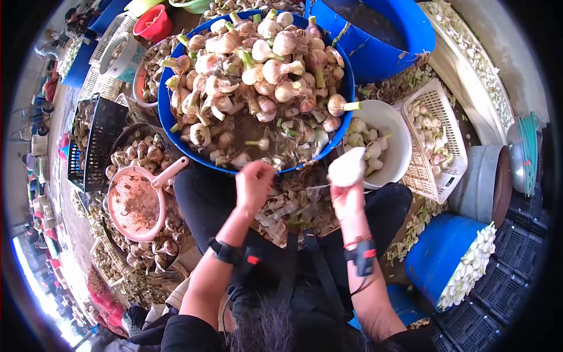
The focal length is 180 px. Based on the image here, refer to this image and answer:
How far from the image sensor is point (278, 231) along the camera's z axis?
0.577 meters

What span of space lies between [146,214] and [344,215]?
59.5 cm

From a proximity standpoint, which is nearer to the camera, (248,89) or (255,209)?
(255,209)

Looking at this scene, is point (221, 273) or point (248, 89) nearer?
point (221, 273)

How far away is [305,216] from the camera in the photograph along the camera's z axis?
0.597m

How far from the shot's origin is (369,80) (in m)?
0.766

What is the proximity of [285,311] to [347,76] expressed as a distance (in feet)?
2.016

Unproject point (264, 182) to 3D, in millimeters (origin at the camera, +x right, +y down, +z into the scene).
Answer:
(-33, 27, 365)

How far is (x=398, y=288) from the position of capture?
975 mm

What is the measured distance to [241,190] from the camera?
1.163 feet

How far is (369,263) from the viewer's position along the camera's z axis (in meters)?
0.269

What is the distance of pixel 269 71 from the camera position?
0.355 metres

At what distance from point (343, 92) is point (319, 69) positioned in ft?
0.370

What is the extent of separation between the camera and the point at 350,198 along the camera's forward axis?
363mm

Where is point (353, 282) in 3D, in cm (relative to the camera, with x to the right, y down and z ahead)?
(14.8, 22.9, 29.2)

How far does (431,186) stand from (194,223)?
0.965 metres

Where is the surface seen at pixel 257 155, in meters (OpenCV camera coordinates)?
(-0.068, -0.041, 0.526)

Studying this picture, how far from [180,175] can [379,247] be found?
57.1cm

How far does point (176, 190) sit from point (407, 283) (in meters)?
1.659

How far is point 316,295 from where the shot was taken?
0.309m
